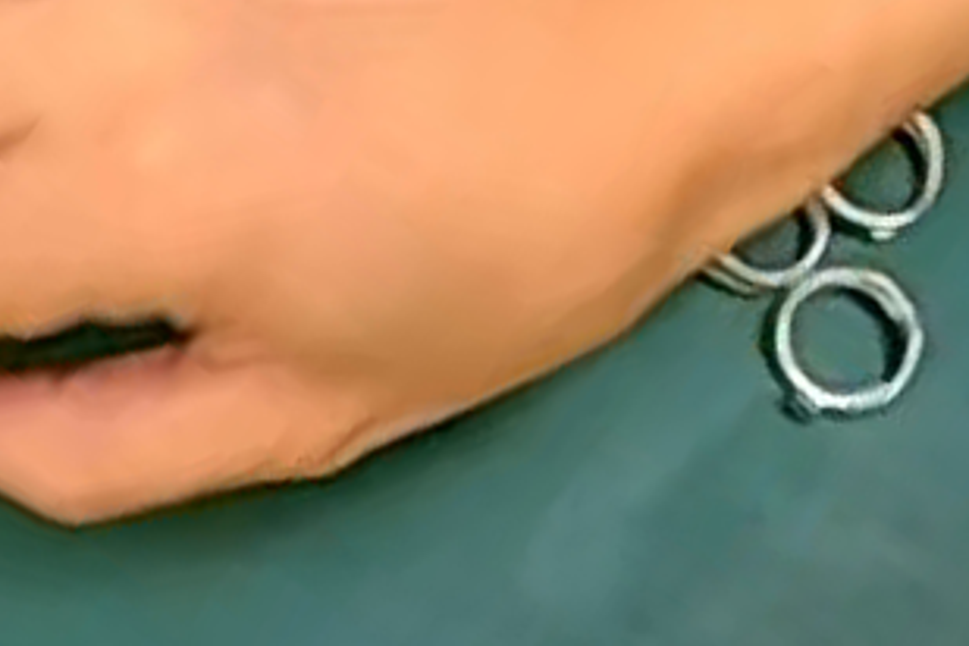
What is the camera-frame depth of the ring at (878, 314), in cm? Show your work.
Opposite edges: (762, 343), (926, 343)
Real size across the view ≈ 2.3 cm
Apparent size = 926 − 762 = 164 px
Focal length ≈ 2230 px
Depth = focal length × real size ÷ apparent size = 2230 × 2.3 ÷ 164 = 31.3 cm
